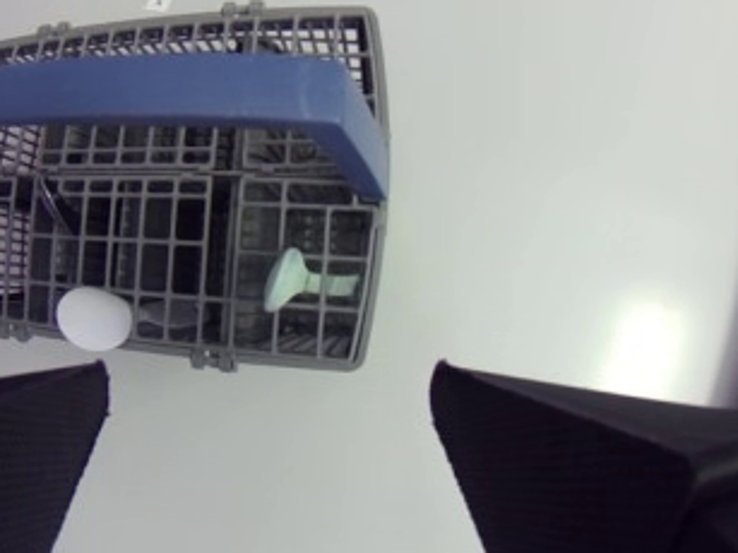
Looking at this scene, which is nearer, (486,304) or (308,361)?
(308,361)

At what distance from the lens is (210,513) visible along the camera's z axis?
32.2 centimetres

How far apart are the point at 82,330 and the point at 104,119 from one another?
0.327 ft

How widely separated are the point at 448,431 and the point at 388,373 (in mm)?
220

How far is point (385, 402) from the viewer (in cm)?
32.2

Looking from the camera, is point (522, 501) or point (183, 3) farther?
point (183, 3)

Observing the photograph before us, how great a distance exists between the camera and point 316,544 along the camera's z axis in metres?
0.319

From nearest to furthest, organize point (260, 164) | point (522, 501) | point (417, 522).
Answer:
point (522, 501)
point (260, 164)
point (417, 522)

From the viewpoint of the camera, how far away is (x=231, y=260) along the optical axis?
207 millimetres

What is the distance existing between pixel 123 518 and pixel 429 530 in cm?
20.4

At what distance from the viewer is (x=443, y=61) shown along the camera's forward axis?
32.9 cm

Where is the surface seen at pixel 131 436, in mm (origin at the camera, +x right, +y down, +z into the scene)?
(-153, 109, 326)

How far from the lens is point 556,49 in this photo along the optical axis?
327 mm

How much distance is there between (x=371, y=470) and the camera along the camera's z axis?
32.0 cm

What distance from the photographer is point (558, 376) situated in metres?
0.319

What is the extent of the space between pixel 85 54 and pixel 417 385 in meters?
0.256

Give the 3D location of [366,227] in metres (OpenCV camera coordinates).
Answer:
(-0.001, -0.018, 0.205)
